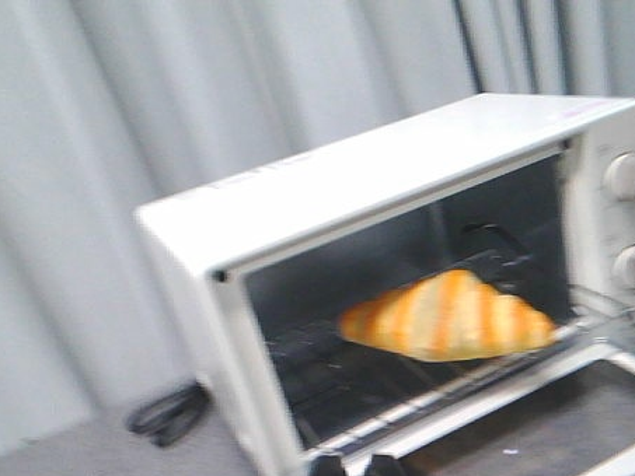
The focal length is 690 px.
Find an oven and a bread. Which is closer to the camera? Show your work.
Oven: at (529, 192), depth ≈ 56.1 cm
Bread: at (447, 315), depth ≈ 48.0 cm
Compare the depths: 48.0 < 56.1
Closer to the camera: bread
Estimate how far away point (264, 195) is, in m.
0.507
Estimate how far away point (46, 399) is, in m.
0.679
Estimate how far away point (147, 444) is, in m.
0.628
